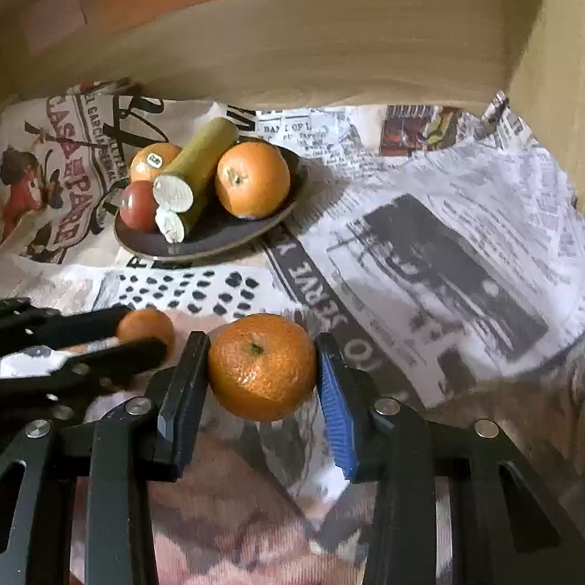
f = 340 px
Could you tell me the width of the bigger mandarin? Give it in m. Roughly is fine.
0.03m
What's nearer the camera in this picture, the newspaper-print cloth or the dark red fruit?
the newspaper-print cloth
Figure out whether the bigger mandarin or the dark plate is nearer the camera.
the bigger mandarin
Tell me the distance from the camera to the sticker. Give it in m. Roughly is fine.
0.31m
